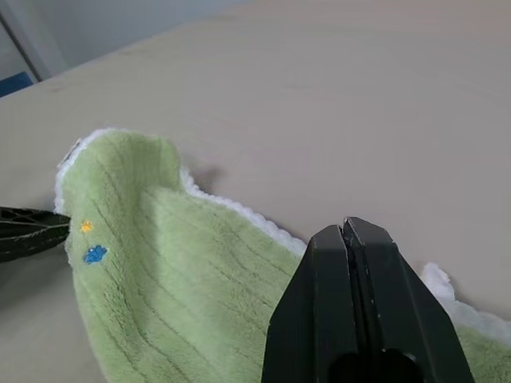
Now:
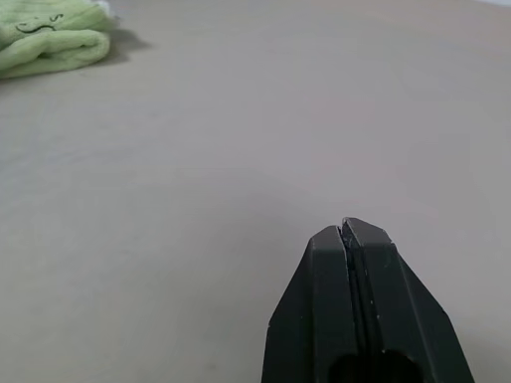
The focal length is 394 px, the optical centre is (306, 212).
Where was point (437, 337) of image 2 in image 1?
on the gripper
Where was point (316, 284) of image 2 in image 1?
on the gripper
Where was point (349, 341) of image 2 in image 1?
on the gripper
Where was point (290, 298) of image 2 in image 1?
on the gripper
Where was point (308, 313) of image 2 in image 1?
on the gripper
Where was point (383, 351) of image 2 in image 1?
on the gripper
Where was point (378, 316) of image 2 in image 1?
on the gripper
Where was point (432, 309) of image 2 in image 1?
on the gripper
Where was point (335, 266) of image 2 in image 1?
on the gripper
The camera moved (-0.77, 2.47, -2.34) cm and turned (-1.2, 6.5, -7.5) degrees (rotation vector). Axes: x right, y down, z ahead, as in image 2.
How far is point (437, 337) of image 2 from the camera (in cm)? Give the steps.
Match in image 1: it moves with the camera, so can't triangulate
Estimated depth ≈ 6.2 cm
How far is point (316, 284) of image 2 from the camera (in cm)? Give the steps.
Match in image 1: it moves with the camera, so can't triangulate
Estimated depth ≈ 6.8 cm
